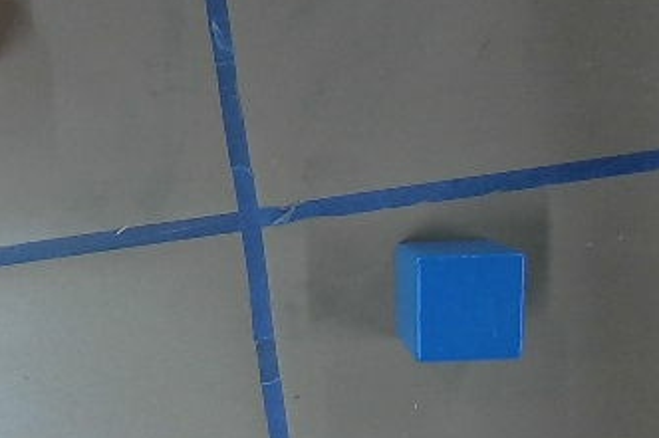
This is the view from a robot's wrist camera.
- I'd like to know the width of the blue block at (461, 290). [centimetres] Roughly is fine. Just the number.
= 6
